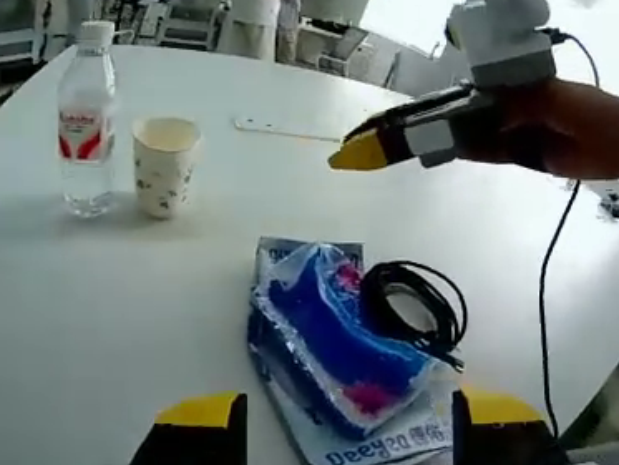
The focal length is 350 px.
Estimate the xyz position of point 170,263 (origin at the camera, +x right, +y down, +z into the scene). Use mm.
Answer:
(-120, 25, 282)

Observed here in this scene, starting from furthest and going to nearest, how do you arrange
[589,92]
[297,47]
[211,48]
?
[297,47] > [211,48] > [589,92]

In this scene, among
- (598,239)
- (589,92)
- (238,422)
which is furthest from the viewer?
(598,239)

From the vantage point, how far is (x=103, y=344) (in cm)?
20.4

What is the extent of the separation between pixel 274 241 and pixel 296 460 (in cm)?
18.0

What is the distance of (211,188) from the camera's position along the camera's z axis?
1.265 feet

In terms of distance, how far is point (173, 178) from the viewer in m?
0.294

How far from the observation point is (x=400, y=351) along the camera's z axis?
0.725 feet

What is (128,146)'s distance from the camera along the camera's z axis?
407 millimetres

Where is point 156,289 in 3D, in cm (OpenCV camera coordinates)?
(-12.2, 4.4, 25.7)

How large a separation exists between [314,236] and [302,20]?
3499mm

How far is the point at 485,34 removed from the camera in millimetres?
181

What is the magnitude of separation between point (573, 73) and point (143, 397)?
2.923 metres

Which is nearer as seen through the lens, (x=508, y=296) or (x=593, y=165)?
(x=593, y=165)

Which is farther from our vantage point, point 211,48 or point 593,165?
point 211,48

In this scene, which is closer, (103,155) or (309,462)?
(309,462)

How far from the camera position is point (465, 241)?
462 millimetres

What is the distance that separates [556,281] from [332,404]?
466 mm

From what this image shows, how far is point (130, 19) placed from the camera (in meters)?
2.561

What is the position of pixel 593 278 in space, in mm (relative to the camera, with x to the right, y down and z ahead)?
(567, 90, 529)

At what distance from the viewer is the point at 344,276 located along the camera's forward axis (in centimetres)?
30.8

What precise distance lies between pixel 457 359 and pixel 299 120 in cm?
52.5

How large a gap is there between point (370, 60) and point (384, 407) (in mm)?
3695
